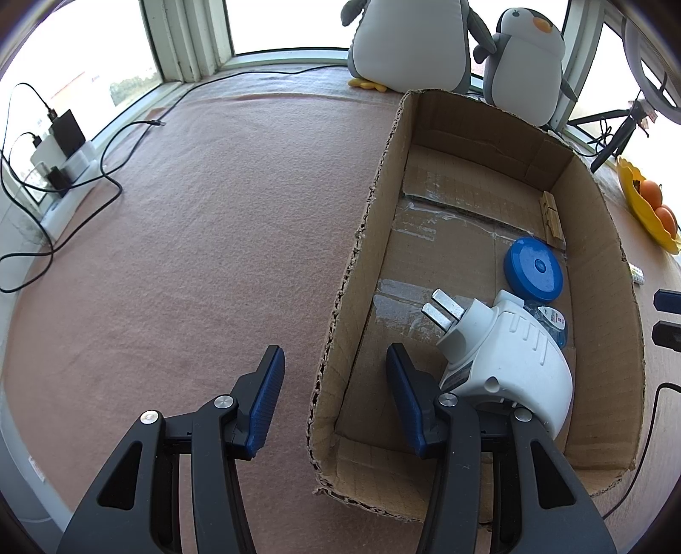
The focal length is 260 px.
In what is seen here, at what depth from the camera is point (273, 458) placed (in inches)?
4.29

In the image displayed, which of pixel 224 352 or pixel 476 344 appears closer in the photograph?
pixel 476 344

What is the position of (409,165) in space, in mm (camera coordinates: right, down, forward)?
(60, -97, 194)

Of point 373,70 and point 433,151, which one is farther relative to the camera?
point 373,70

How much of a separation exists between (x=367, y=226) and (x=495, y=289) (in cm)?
10.6

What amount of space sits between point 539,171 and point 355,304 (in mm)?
234

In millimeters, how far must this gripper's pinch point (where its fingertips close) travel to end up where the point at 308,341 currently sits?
17

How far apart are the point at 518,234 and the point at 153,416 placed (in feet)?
0.79

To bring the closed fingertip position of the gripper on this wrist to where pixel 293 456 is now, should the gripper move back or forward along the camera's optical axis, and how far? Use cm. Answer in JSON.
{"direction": "back", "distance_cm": 2.1}

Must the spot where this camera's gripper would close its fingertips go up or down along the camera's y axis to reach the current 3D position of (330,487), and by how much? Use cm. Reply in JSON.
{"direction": "down", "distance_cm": 2.4}

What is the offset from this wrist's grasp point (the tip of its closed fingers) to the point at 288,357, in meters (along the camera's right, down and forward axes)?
(-0.025, 0.004, 0.003)

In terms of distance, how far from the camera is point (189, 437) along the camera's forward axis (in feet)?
0.20

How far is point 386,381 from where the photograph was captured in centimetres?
12.3

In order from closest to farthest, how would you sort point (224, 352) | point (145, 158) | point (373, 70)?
point (224, 352) → point (145, 158) → point (373, 70)

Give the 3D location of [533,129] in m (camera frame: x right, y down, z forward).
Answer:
(0.174, -0.136, 0.151)

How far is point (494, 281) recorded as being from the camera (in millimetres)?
149

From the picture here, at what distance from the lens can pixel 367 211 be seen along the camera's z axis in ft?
0.32

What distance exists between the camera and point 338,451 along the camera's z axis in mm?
102

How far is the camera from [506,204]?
7.07 inches

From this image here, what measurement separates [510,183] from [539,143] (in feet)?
0.17

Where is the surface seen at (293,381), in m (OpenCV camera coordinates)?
(-0.022, 0.050, 0.128)

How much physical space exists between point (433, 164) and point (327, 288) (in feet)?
0.47

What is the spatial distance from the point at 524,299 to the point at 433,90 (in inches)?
6.98

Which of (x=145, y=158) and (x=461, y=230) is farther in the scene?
(x=145, y=158)

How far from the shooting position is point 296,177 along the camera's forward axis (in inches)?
7.75

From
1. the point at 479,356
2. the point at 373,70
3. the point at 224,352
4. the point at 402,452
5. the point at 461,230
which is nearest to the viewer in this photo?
the point at 479,356

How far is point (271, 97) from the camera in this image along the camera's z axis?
280 millimetres
